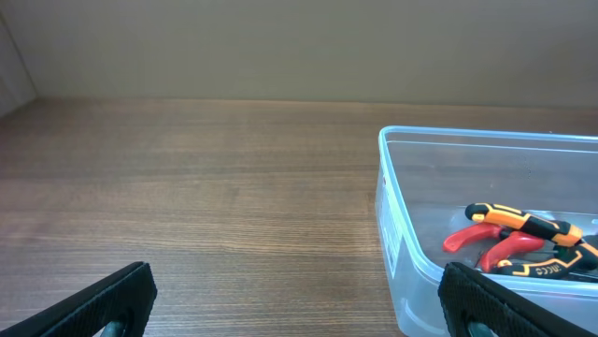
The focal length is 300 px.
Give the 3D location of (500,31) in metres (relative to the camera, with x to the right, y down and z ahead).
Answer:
(0.355, -0.244, 0.533)

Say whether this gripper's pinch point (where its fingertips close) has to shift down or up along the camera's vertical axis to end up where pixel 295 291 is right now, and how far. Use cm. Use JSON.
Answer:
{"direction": "down", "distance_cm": 7.6}

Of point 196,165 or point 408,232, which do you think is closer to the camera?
point 408,232

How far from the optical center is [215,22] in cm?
53.8

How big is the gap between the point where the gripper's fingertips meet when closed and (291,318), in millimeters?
181

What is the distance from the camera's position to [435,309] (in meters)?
0.198

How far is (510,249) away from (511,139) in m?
0.110

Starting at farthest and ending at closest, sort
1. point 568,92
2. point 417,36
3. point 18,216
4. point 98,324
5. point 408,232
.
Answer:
point 568,92 > point 417,36 > point 18,216 > point 408,232 > point 98,324

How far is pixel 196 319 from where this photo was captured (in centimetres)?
24.9

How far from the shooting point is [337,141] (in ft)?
1.599

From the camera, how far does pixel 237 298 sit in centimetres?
26.6

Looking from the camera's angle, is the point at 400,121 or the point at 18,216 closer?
the point at 18,216

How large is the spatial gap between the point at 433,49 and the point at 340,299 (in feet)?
1.603

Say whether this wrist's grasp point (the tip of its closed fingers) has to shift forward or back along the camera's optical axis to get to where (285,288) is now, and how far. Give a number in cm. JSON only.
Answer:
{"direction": "forward", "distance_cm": 17.9}

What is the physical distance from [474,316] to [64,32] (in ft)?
2.403

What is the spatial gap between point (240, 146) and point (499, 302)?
1.409 ft

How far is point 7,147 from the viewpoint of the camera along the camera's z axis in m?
0.459

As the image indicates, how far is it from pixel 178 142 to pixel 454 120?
0.484 metres

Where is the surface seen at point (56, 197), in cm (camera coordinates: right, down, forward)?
(-30.0, 3.4, 37.0)

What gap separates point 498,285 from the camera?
7.5 centimetres

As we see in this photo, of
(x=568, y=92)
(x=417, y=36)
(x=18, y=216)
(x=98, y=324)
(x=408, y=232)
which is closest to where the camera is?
(x=98, y=324)

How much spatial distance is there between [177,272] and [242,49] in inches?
16.72

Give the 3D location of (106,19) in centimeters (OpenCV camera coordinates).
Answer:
(-34.7, -26.9, 53.8)

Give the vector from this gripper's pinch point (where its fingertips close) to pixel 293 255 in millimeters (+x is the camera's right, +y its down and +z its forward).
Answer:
(-5, 52, 209)

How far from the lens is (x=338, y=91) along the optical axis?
0.607m

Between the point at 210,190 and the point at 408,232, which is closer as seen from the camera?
the point at 408,232

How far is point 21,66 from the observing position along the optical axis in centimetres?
57.6
